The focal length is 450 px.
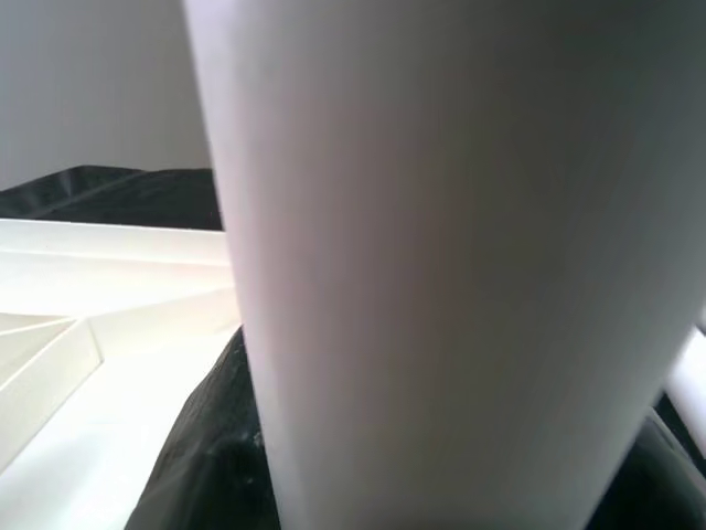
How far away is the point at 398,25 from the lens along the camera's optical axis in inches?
1.51

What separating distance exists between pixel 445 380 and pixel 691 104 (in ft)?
0.119

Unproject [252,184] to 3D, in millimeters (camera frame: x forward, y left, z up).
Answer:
(52, 12, 9)

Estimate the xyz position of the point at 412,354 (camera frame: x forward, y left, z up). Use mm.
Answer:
(51, -7, -11)

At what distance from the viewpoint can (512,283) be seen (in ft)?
0.151

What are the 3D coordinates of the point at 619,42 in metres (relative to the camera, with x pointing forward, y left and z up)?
(0.037, -0.023, 0.018)

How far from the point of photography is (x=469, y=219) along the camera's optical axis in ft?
0.143

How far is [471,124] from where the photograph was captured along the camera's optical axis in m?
0.041

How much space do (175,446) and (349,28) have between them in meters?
0.055

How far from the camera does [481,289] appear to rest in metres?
0.047

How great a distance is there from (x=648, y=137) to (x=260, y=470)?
0.197ft

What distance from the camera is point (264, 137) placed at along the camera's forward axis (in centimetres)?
4.8

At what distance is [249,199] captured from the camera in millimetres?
53

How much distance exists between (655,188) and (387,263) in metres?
0.027

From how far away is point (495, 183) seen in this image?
0.042 meters

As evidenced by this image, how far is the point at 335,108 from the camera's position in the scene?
1.70 inches

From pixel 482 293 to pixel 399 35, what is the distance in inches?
1.03
